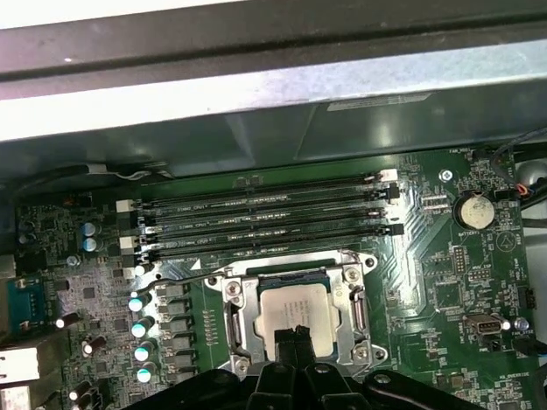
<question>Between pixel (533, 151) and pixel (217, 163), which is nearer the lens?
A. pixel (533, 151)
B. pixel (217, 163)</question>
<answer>B</answer>
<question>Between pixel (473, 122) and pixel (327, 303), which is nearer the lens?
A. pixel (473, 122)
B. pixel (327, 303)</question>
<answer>A</answer>
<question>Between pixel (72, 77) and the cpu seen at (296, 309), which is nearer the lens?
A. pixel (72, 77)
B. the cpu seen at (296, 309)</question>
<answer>A</answer>
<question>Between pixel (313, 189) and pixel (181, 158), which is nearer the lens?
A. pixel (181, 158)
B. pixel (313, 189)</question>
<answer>A</answer>
